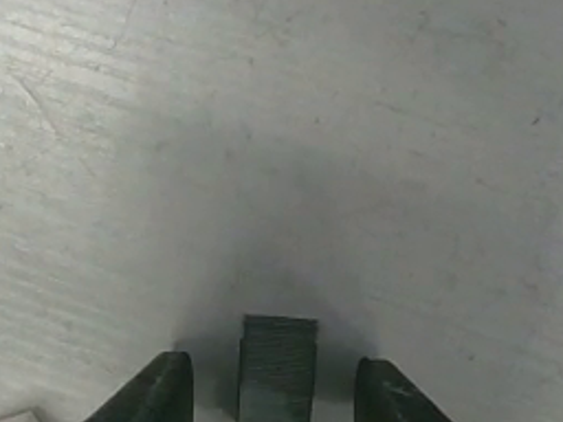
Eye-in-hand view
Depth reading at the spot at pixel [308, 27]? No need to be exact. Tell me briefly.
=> Roughly 13 cm.
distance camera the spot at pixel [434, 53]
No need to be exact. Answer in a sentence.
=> It's about 13 cm away.
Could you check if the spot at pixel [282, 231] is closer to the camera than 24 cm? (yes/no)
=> yes
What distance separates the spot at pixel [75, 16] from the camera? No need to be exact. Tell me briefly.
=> Maybe 13 cm.
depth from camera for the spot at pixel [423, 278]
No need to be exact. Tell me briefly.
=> Around 14 cm.
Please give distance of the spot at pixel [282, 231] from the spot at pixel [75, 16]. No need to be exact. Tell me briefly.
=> ~4 cm
